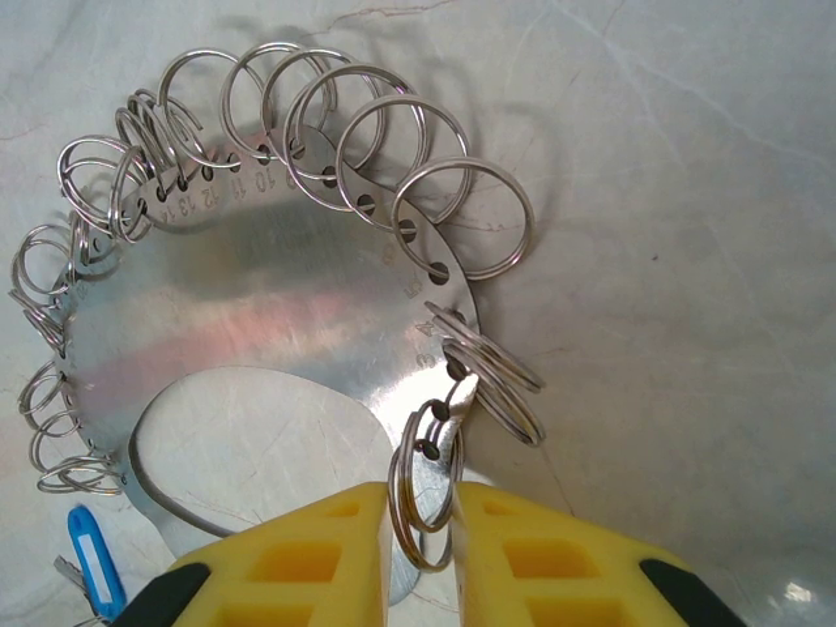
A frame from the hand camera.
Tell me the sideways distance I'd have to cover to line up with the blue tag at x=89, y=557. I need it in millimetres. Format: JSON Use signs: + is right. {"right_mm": -135}
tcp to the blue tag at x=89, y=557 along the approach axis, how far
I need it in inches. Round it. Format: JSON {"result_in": 3}
